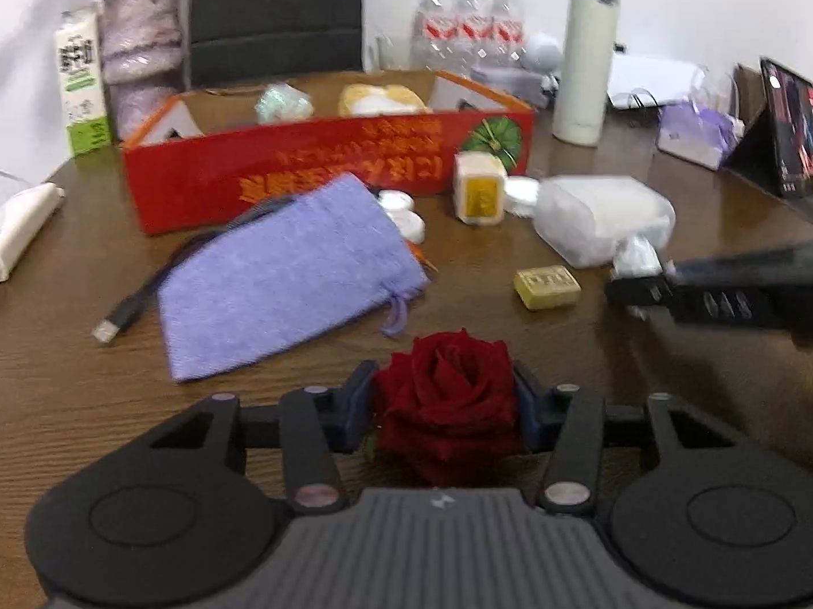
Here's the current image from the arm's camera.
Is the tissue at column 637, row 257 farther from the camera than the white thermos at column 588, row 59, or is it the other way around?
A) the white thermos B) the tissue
A
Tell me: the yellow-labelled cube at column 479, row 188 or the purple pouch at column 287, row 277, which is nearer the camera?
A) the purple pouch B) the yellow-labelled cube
A
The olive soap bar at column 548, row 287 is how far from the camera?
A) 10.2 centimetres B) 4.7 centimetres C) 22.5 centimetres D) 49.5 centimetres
C
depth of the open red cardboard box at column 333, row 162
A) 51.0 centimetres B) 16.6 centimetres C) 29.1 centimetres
C
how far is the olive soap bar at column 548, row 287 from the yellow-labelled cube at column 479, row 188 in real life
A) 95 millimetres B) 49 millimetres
A
